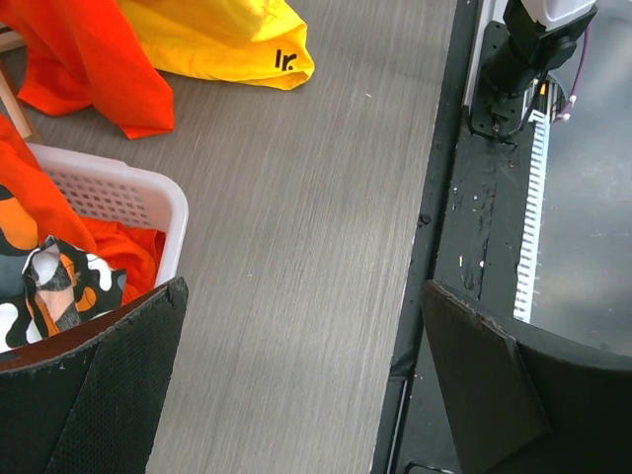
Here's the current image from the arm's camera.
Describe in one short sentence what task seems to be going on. The robot seems to be handling or sorting laundry.
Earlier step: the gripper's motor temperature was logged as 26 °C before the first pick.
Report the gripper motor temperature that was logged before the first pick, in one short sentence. The logged motor temperature was 26 °C.
camera to the hem at pixel (285, 58) distance pls
Roughly is fine. The camera sees the hem at pixel (285, 58) at a depth of 492 millimetres.
which one closer to camera, the spot at pixel (130, 39) or the basket at pixel (128, 197)? Between the spot at pixel (130, 39) and the basket at pixel (128, 197), the one closer to the camera is the spot at pixel (130, 39).
How far does the camera sit from the spot at pixel (302, 427)? Roughly is fine. Measured from the camera, the spot at pixel (302, 427) is 394 millimetres away.
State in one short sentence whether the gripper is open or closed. The gripper is open.
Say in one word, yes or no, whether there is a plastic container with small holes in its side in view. Yes
does the camera sit more than 200 millimetres from the spot at pixel (113, 79)
(Y/N) Y
